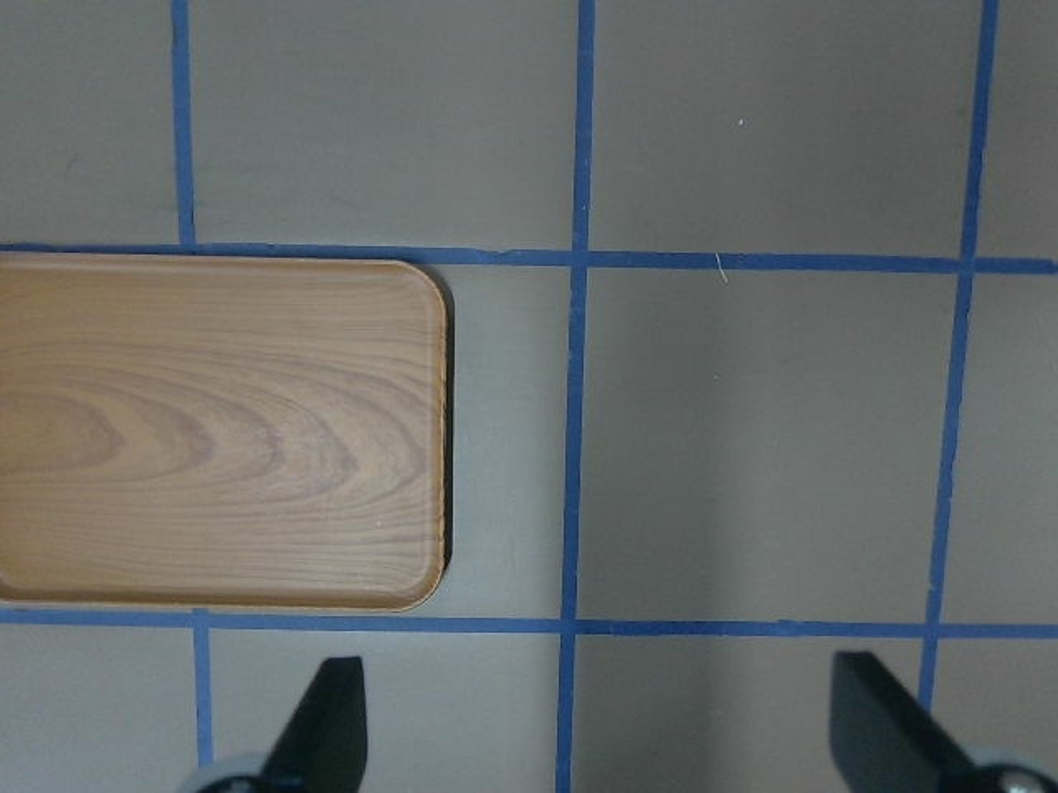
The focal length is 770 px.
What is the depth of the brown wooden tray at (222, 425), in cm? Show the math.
True span ≈ 22.4 cm
Edge pixels: (219, 603), (225, 257)
Apparent span = sqrt((225 - 219)^2 + (603 - 257)^2) = 346 px
Depth = focal length * true span / apparent span = 770 * 22.4 / 346 = 49.8 cm
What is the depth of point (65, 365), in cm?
48.3
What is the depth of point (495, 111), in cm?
46.7
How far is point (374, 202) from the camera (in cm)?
47.3
